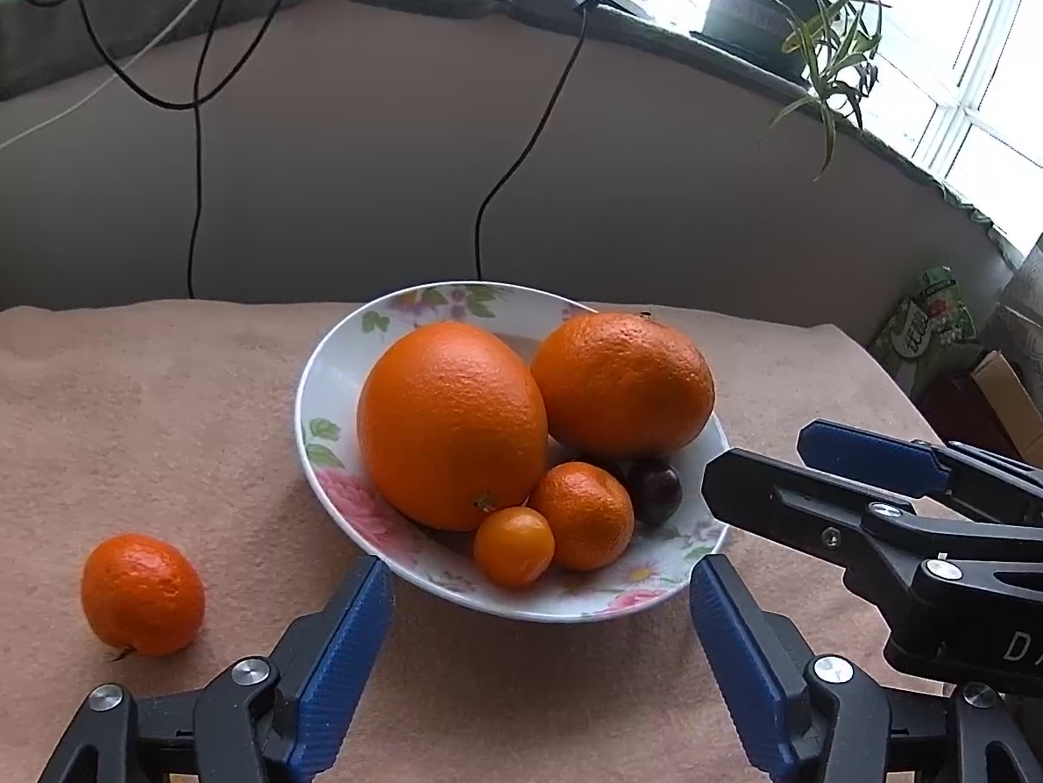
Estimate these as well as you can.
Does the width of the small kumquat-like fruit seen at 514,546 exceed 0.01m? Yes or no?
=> Yes
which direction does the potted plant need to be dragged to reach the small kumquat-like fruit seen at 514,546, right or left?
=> left
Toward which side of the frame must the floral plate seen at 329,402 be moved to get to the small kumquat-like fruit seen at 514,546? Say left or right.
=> right
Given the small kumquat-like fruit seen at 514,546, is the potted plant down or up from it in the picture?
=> up
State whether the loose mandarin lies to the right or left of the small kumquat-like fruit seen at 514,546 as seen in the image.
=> left
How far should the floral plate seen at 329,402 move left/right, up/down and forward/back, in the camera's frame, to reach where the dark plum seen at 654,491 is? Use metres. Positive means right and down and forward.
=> 0.120, 0.033, 0.001
